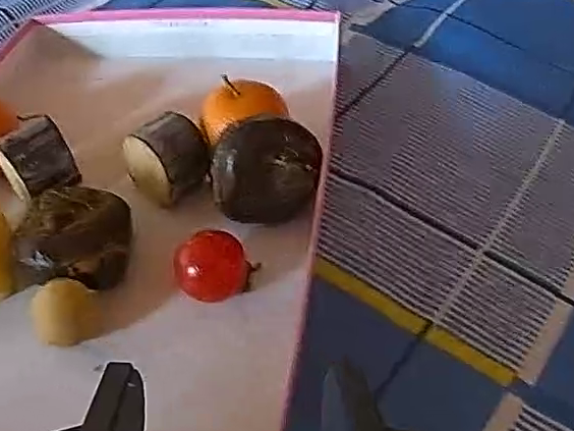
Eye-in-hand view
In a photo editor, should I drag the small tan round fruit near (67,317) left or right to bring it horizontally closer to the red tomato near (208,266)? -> Right
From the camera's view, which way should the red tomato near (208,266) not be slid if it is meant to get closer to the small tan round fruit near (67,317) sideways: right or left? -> Right
